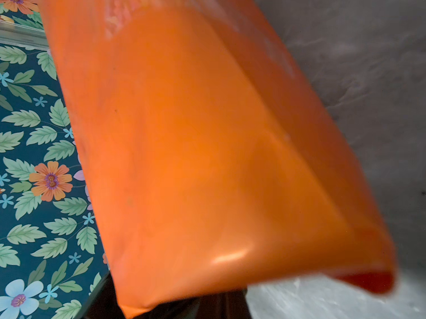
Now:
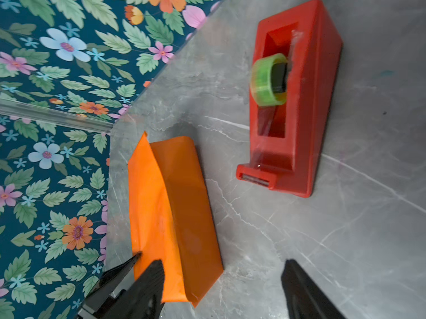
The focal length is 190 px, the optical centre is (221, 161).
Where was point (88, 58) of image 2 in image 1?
out of view
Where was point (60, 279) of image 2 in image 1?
[44, 235]
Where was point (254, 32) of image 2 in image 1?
out of view
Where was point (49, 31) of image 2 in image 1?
out of view
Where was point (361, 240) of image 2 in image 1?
out of view
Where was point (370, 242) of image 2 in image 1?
out of view
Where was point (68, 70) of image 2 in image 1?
out of view
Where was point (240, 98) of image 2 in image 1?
out of view
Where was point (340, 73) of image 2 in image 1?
out of view
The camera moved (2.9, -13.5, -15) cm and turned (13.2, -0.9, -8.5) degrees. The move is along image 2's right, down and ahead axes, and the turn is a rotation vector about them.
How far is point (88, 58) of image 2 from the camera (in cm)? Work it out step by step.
In image 1: out of view, so can't triangulate
Depth by eye ≈ 46.9 cm
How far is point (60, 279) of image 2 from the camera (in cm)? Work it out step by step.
In image 1: (44, 235)
Lens distortion: small, but non-square pixels can throw off triangulation
Depth by eye ≈ 61.0 cm
